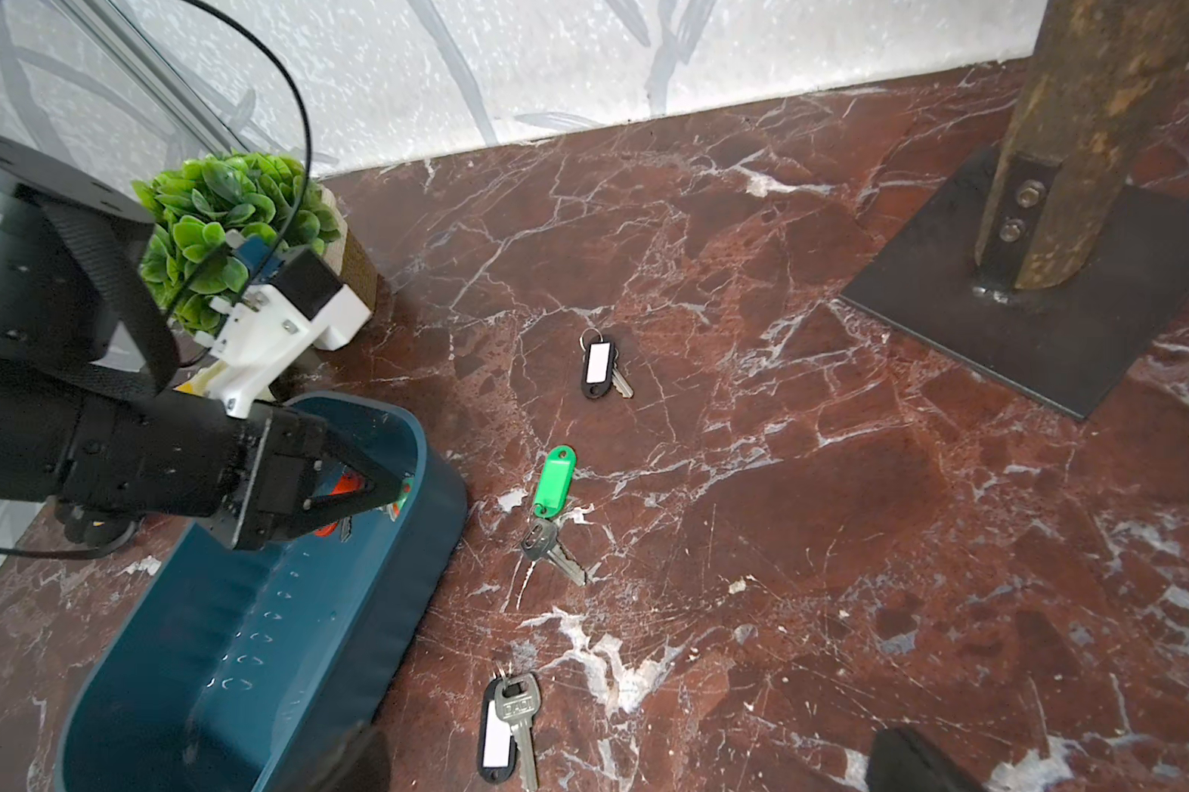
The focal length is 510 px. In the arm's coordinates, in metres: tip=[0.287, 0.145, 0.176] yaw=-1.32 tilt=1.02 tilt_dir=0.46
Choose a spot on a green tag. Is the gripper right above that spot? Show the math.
Green tag: at (555, 481)
Going straight down, the gripper lands at: (749, 762)
Error right in the image: about -0.107 m
Error up in the image: about 0.149 m
Image right, in the arm's axes = (cos(yaw), sin(yaw)) = (cos(-1.32), sin(-1.32)) = (0.248, -0.969)
Image up, in the arm's axes = (-sin(yaw), cos(yaw)) = (0.969, 0.248)
Move = error right * image right + error up * image up = -0.107 * (0.248, -0.969) + 0.149 * (0.969, 0.248) = (0.118, 0.141) m
Goal = tip + move = (0.287, 0.145) + (0.118, 0.141) = (0.405, 0.286) m
Distance to move = sqrt(0.118^2 + 0.141^2) = 0.184 m
Lined up (within 0.02 m)? 0.184 >= 0.02, so no
